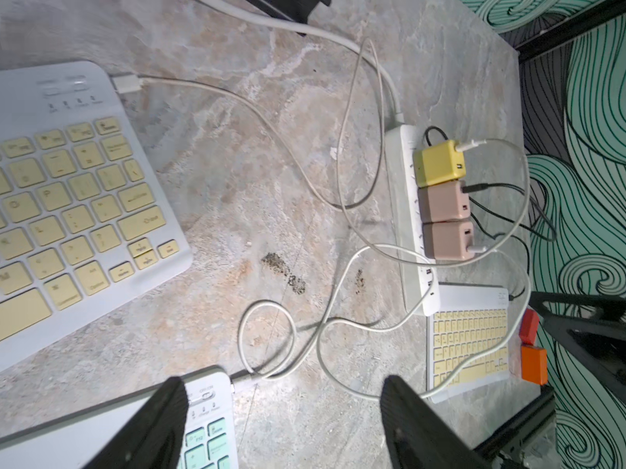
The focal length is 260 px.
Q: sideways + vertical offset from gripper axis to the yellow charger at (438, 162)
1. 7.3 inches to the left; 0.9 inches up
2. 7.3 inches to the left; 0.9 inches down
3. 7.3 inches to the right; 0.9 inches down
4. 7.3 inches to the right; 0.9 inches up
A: 4
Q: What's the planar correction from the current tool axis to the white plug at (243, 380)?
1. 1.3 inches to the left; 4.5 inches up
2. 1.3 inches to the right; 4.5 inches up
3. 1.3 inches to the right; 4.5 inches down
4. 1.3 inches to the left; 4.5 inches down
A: 4
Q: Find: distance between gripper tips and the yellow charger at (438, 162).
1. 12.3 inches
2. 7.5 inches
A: 1
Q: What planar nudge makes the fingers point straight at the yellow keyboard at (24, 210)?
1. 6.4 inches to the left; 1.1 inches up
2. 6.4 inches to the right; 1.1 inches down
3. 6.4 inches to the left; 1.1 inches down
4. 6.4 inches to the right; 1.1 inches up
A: 1
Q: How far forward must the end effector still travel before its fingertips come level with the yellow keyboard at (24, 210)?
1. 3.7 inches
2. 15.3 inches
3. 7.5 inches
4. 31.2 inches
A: 1
